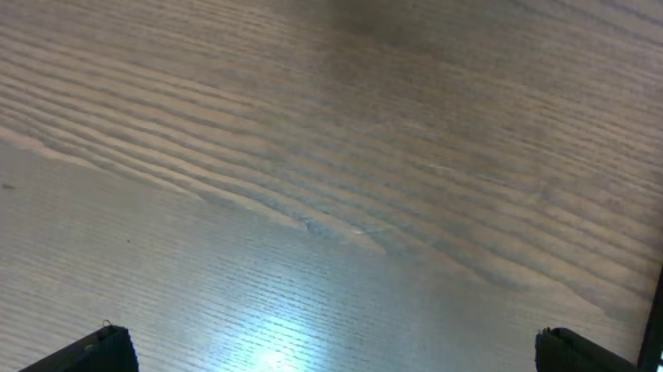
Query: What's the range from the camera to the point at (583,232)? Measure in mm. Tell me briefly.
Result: In this image, the depth of the point at (583,232) is roughly 304 millimetres.
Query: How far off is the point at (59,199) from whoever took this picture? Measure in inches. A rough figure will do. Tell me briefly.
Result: The point at (59,199) has a depth from the camera of 12 inches.
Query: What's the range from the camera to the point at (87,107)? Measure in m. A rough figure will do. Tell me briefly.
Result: Along the camera's viewing axis, the point at (87,107) is 0.32 metres out.
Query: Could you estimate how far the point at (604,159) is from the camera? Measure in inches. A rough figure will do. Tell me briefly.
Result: The point at (604,159) has a depth from the camera of 12 inches.
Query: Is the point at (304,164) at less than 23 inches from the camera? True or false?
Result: True.
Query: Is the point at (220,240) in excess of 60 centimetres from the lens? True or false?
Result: False.
